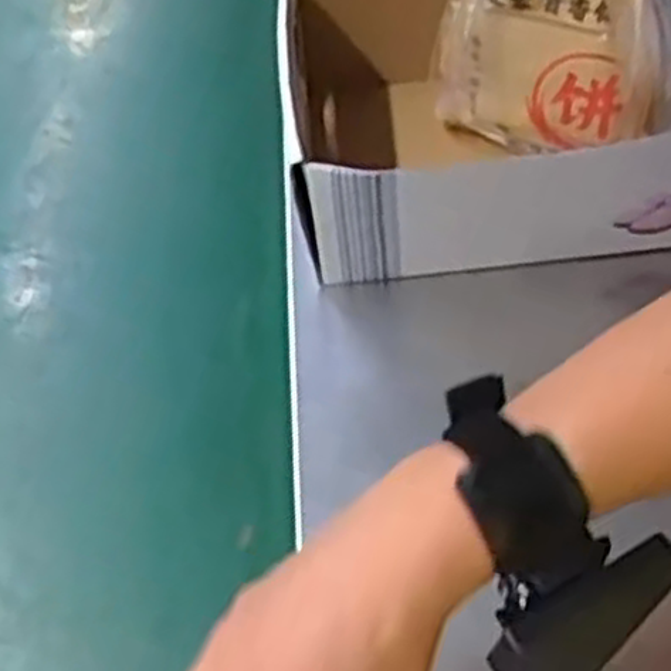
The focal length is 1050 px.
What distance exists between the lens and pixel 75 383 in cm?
56.1

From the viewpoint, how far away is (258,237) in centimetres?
59.0

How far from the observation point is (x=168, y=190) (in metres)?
0.640

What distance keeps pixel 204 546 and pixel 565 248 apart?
0.802 feet

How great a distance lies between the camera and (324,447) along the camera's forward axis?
50.6 cm

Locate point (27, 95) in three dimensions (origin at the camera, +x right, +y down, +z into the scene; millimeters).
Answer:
(-215, -168, 744)

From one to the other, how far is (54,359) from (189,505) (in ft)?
0.433

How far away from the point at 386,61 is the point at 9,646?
0.407 m

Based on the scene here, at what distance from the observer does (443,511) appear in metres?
0.332

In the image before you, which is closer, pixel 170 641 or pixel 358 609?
pixel 358 609

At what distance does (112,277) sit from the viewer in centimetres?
60.5

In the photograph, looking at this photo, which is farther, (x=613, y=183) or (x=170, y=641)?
(x=613, y=183)

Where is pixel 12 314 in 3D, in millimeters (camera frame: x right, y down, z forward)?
(-185, -12, 607)

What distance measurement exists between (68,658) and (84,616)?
19 mm

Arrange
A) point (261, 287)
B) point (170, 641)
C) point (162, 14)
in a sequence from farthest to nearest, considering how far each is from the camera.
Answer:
point (162, 14)
point (261, 287)
point (170, 641)

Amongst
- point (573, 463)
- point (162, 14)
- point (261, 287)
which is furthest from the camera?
point (162, 14)

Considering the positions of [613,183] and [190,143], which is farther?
[190,143]

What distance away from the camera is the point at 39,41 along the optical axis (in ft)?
2.553

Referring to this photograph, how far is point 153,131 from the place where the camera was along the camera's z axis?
0.685 m

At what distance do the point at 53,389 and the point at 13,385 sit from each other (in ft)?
0.083

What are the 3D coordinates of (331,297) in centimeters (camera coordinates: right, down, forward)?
(-0.2, -2.1, 56.3)

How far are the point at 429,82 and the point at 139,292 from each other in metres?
0.230

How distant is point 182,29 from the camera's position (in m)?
0.761
